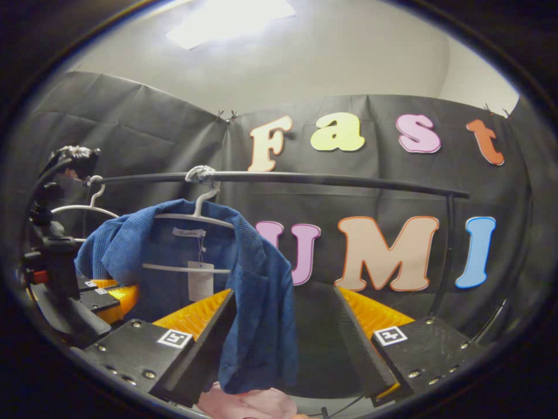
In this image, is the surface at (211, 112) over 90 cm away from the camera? Yes
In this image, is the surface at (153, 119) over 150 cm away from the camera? No
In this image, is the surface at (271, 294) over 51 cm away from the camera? No
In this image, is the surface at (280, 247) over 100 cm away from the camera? No
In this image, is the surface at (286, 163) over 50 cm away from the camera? Yes
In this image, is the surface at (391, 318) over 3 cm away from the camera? Yes
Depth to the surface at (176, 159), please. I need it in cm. 81 cm from the camera.
